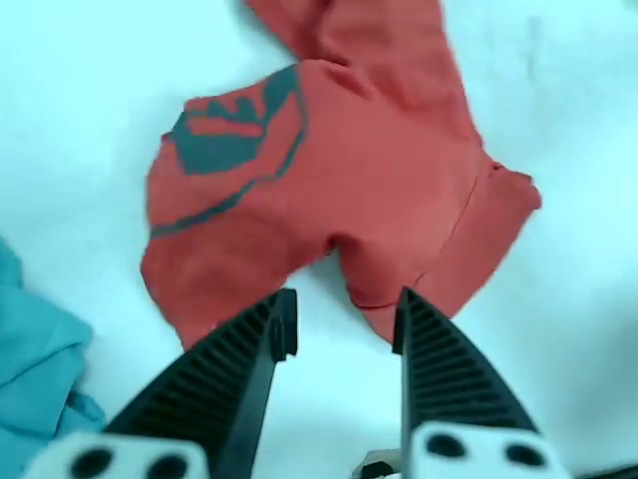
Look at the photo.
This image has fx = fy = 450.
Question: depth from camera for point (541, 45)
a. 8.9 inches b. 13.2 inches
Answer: a. 8.9 inches

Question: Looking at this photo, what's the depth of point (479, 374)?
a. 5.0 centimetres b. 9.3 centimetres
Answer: b. 9.3 centimetres

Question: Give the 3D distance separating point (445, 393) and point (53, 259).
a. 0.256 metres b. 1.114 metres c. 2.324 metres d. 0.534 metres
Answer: a. 0.256 metres

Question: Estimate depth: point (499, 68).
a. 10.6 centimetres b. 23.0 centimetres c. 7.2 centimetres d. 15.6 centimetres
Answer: b. 23.0 centimetres

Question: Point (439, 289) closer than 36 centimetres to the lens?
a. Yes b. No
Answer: a. Yes

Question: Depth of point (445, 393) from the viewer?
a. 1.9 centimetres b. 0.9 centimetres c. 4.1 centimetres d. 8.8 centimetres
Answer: d. 8.8 centimetres

